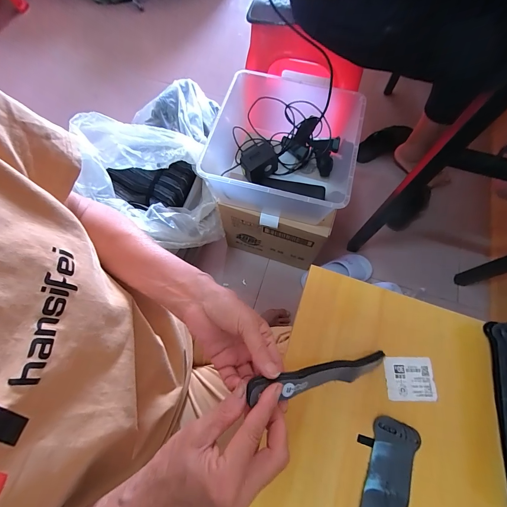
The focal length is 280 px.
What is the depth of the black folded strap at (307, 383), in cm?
28.3
